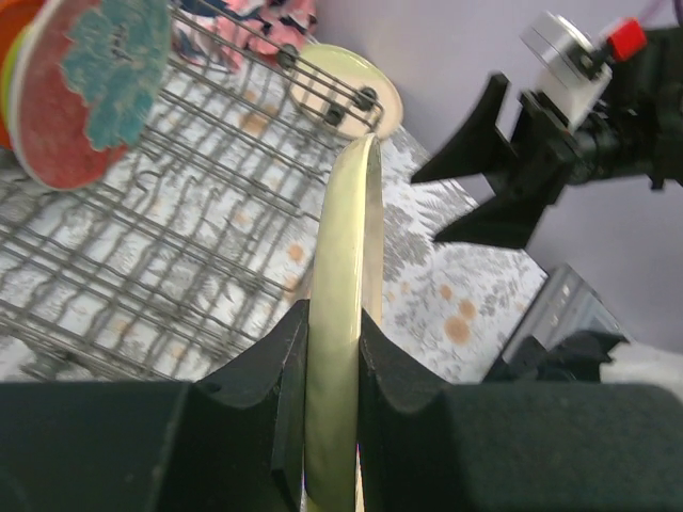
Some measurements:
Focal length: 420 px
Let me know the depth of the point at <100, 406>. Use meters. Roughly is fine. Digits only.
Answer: 0.03
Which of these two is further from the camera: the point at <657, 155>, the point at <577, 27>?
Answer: point at <577, 27>
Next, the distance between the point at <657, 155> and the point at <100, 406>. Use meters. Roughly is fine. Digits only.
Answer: 0.40
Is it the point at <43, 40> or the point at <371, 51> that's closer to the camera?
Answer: point at <43, 40>
